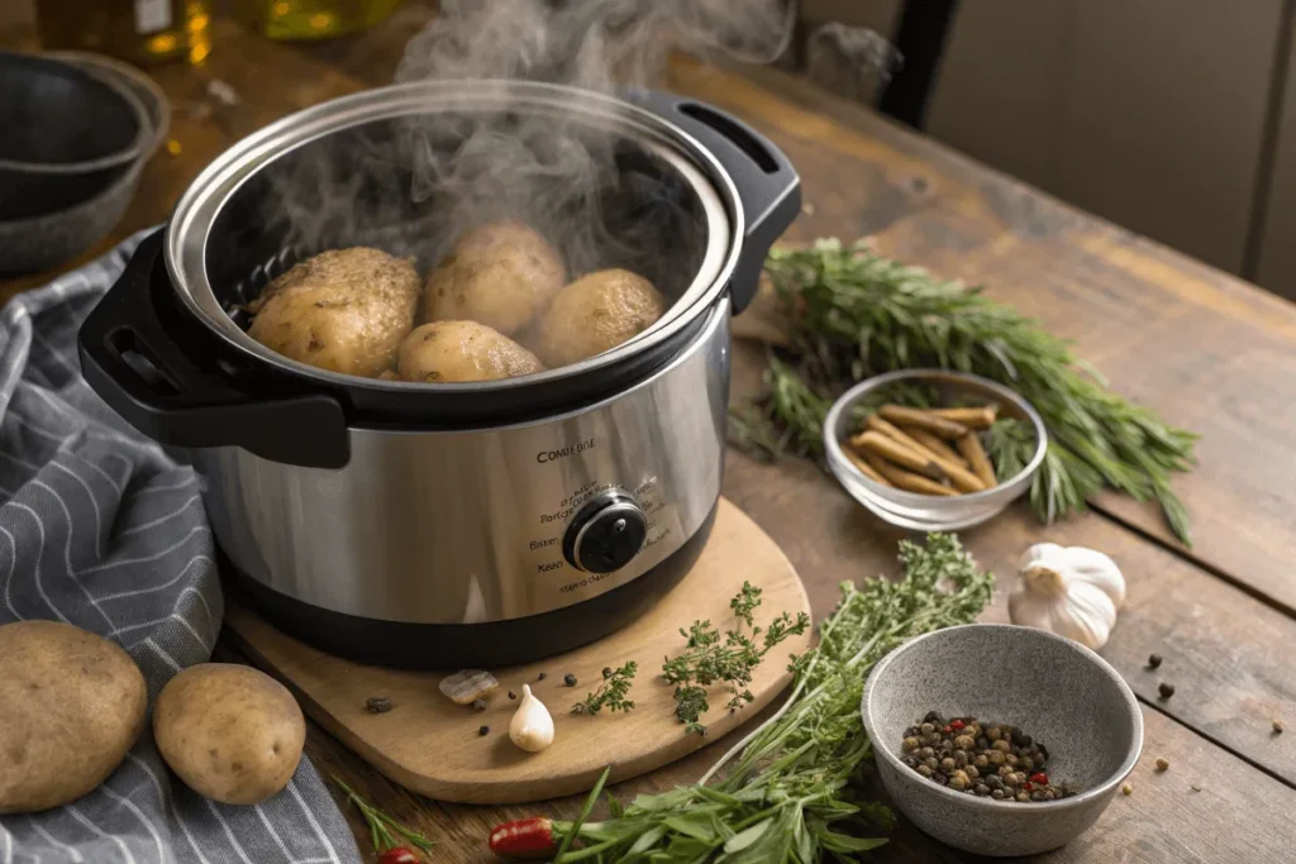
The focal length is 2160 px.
the green herb bunch seen at (965, 337) how wide
1: 11 cm
2: 5 cm
3: 23 cm
Answer: 1
